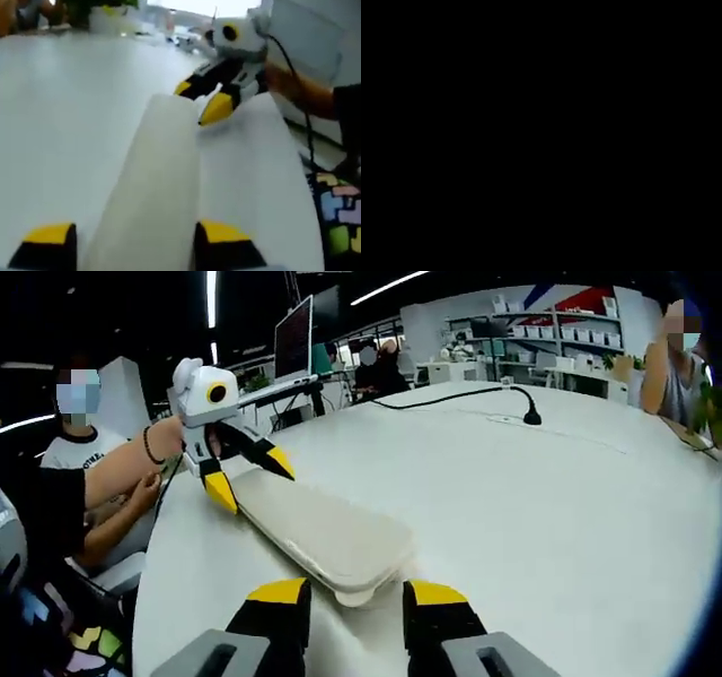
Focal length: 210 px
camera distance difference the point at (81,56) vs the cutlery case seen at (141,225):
0.342 m.
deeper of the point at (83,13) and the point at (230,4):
The point at (230,4).
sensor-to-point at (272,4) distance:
1.605 m.
